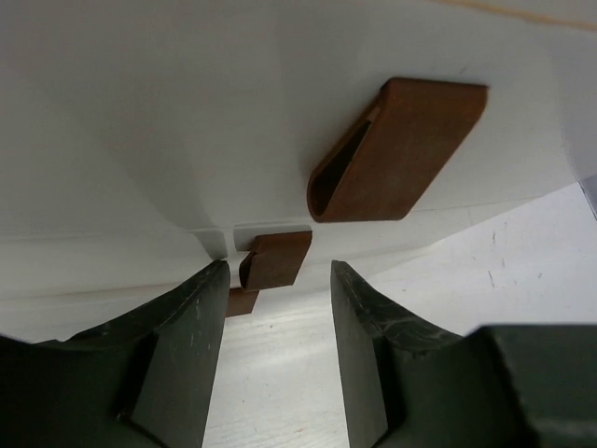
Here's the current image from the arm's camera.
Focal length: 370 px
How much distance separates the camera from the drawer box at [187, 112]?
5.7 centimetres
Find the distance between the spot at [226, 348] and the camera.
23.8 centimetres
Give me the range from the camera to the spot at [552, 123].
8.6 centimetres
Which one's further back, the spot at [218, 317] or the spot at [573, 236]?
the spot at [573, 236]
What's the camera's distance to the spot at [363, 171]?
7.0 centimetres
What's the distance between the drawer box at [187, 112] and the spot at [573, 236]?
46.4 centimetres
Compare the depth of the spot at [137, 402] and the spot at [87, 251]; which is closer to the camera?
the spot at [137, 402]
